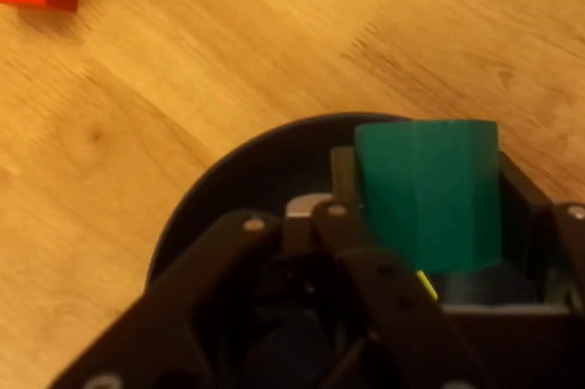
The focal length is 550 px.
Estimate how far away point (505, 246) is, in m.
0.147
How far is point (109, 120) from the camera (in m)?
0.289
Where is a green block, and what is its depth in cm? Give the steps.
Pixel: (435, 200)
Opposite edges: (426, 121), (434, 273)
Size in pixels = √((434 − 426)² + (273 − 121)²) = 152 px
Physical size ≈ 3.8 cm
Distance from the camera = focal length × physical size ÷ size in pixels = 550 × 3.8 ÷ 152 = 13.8 cm
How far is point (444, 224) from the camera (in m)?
0.138
